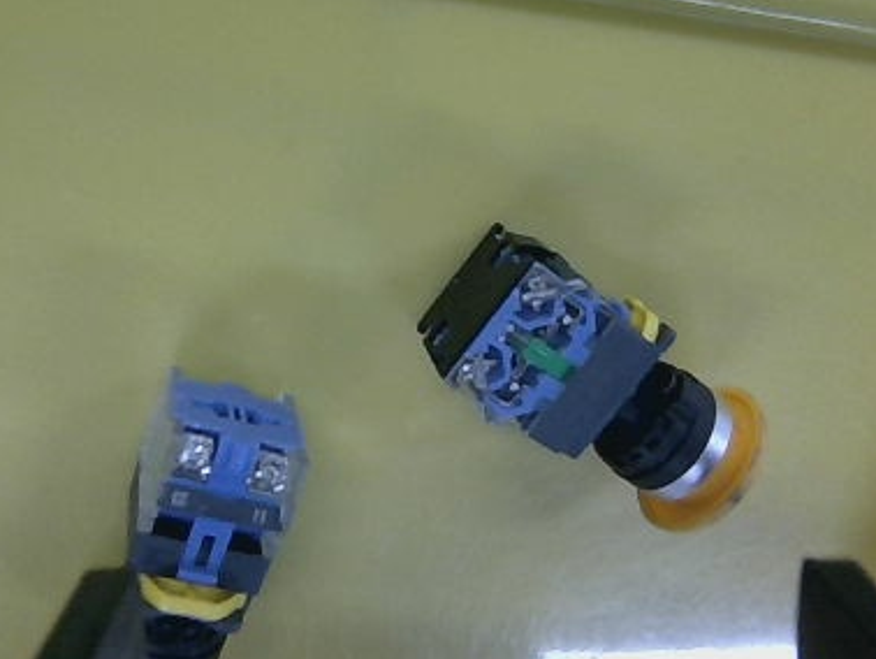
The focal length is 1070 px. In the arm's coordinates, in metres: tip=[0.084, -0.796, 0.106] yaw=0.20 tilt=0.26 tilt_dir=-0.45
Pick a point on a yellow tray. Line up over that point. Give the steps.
Yellow tray: at (59, 87)
Where the gripper would land: (352, 356)
Gap right in the image ≈ -0.060 m
Gap up in the image ≈ 0.067 m
Image right, in the arm's axes = (cos(yaw), sin(yaw)) = (cos(0.20), sin(0.20)) = (0.980, 0.199)
Image up, in the arm's axes = (-sin(yaw), cos(yaw)) = (-0.199, 0.980)
Move = gap right × image right + gap up × image up = -0.060 × (0.980, 0.199) + 0.067 × (-0.199, 0.980) = (-0.072, 0.054) m
Target = tip + move = (0.084, -0.796) + (-0.072, 0.054) = (0.012, -0.742) m
Distance to move = √((-0.072)² + 0.054²) = 0.090 m
Lined up to begin with (within 0.02 m)? 0.090 ≥ 0.02, so no
